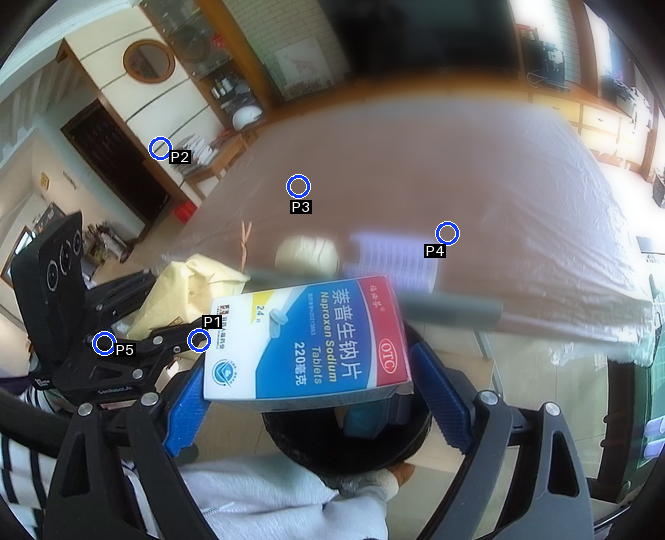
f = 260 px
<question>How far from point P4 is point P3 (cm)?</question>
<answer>Straight line: 21.0 cm.</answer>
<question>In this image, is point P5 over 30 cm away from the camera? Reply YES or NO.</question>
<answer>NO.</answer>
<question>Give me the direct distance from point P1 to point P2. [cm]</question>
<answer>About 207.9 cm.</answer>
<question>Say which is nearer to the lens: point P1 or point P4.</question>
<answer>Point P1 is in front.</answer>
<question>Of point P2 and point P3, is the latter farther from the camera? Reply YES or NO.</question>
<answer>NO.</answer>
